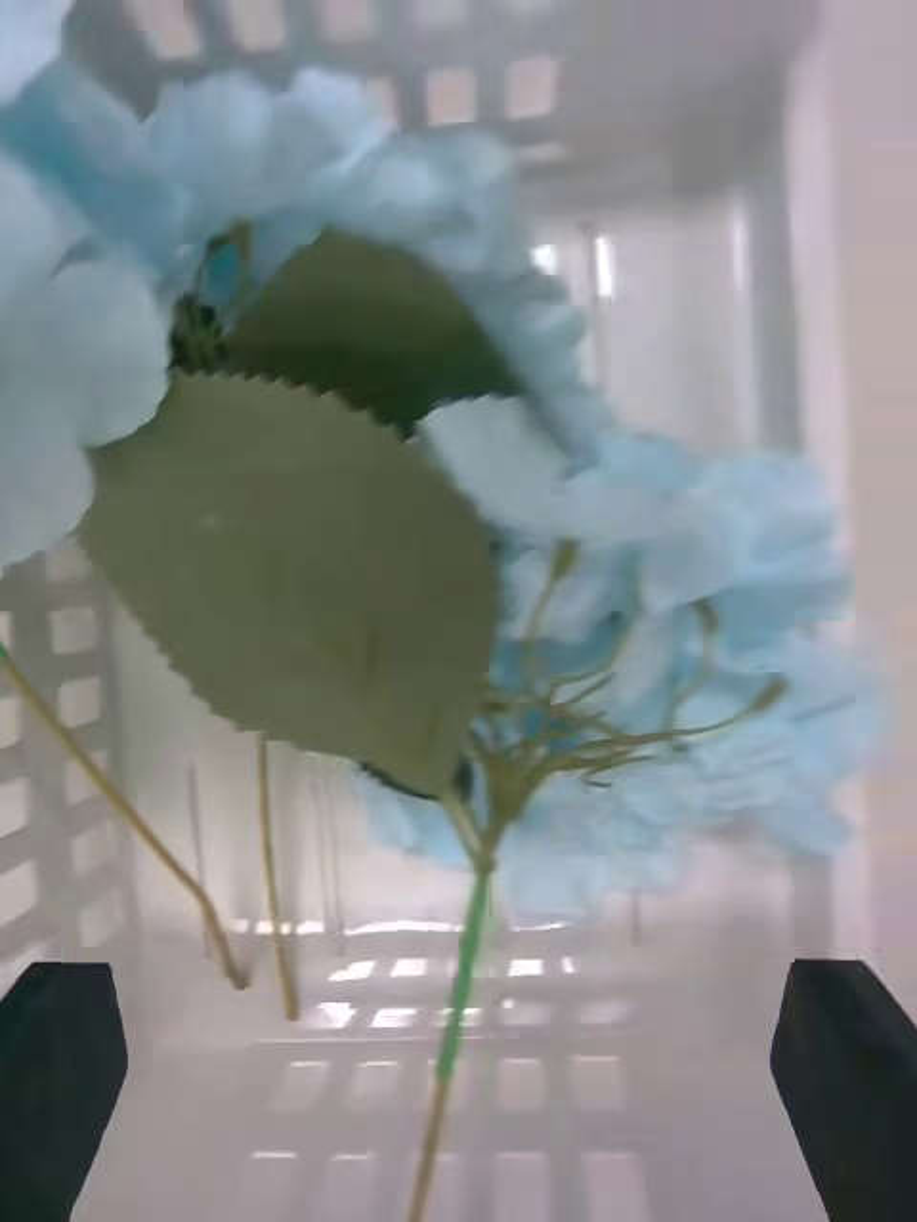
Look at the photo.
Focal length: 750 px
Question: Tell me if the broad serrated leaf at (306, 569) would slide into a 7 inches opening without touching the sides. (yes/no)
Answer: yes

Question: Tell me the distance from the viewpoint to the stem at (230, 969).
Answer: approximately 10.9 inches

